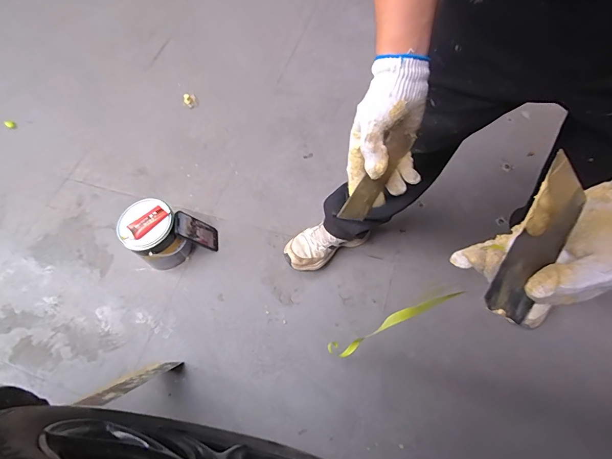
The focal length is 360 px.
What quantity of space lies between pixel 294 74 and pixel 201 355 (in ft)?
3.486

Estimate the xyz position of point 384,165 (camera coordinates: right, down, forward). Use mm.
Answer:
(91, -75, 421)

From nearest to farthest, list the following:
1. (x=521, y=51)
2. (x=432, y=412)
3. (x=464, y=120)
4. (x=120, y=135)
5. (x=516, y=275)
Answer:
(x=516, y=275) → (x=521, y=51) → (x=464, y=120) → (x=432, y=412) → (x=120, y=135)

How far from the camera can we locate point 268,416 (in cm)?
87.2

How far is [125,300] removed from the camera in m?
1.041

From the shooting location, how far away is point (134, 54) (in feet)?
4.801

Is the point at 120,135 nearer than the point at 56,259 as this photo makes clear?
No

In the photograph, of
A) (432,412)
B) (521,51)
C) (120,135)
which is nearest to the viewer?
(521,51)

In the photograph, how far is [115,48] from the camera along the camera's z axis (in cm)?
146.9

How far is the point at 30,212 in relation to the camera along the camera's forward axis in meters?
1.200

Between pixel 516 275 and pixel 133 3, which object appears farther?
pixel 133 3

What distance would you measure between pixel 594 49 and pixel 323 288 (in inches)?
30.00

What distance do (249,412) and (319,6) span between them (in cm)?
154.2

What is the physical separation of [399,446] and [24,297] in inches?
43.86

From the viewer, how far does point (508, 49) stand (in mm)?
465

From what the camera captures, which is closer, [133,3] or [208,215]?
[208,215]

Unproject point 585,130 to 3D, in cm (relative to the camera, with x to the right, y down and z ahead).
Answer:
(43.0, -15.2, 55.6)

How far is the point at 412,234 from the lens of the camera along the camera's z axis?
3.596 feet

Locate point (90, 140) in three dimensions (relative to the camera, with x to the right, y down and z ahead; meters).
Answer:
(-0.783, -0.322, 1.312)

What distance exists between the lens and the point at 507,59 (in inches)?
18.64

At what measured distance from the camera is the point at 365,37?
55.05 inches

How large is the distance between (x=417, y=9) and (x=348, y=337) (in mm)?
761

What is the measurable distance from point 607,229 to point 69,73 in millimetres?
1730
